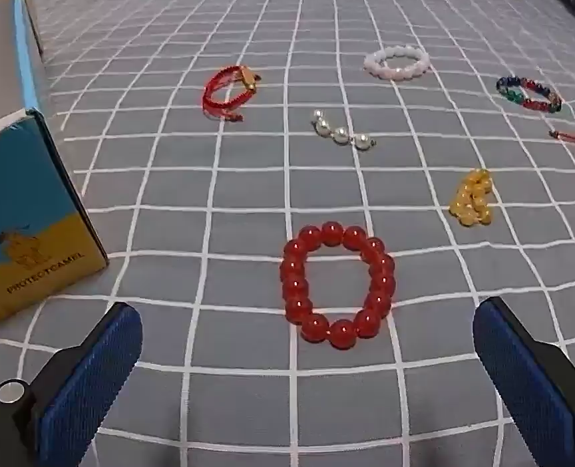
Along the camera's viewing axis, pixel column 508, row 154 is 290 mm out.
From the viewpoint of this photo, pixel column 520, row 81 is 364 mm away.
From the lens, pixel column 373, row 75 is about 364 mm away.
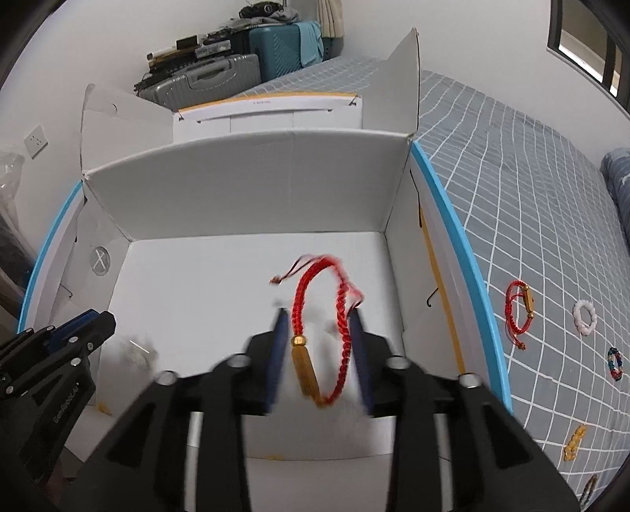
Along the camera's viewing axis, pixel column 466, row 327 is 103 mm out.
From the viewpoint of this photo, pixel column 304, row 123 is 358 mm away.
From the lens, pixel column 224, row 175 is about 189 mm away.
